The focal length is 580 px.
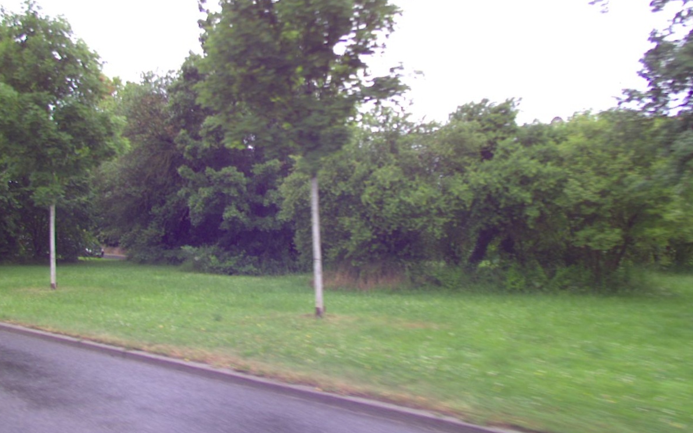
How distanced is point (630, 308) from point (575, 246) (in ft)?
21.9

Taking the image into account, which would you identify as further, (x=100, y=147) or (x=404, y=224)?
(x=404, y=224)

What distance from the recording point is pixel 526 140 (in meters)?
17.6

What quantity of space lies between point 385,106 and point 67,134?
8.17m

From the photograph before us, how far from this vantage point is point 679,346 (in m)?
7.18

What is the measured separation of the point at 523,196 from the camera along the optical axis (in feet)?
51.1

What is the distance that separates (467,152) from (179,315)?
10.9 m

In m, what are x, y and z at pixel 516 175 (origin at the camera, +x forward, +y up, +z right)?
(16.03, 1.04, 4.38)

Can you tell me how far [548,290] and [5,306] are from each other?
42.5ft

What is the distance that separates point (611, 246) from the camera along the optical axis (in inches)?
585

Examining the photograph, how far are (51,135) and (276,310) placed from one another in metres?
6.51

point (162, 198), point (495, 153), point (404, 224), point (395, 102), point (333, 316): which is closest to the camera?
point (395, 102)

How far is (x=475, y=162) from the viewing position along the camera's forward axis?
1732 cm

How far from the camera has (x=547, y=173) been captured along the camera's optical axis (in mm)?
15897

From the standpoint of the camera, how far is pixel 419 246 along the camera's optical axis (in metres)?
18.0

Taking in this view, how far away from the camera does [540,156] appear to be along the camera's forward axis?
16.5m

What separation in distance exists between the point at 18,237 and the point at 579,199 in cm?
2581

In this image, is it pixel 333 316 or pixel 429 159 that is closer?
pixel 333 316

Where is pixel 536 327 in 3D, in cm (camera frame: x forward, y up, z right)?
(818, -145, 250)

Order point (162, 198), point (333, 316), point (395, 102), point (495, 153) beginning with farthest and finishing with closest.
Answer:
point (162, 198) → point (495, 153) → point (333, 316) → point (395, 102)

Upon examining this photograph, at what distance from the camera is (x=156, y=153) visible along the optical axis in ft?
89.7

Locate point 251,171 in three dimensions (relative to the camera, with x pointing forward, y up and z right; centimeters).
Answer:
(2372, 178, -395)

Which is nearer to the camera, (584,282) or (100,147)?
(100,147)
